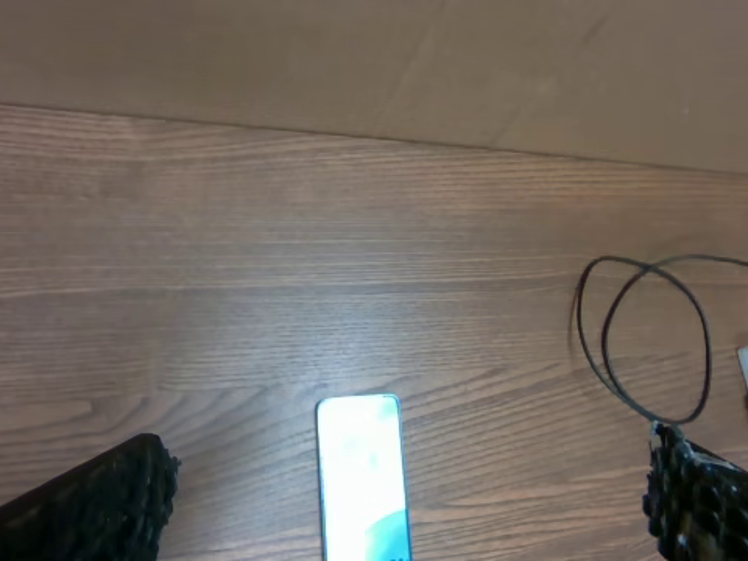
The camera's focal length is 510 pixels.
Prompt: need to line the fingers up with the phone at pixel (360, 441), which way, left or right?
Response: Left.

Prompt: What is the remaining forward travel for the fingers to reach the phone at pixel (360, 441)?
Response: 27.2 centimeters.

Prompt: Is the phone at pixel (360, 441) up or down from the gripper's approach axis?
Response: Down.

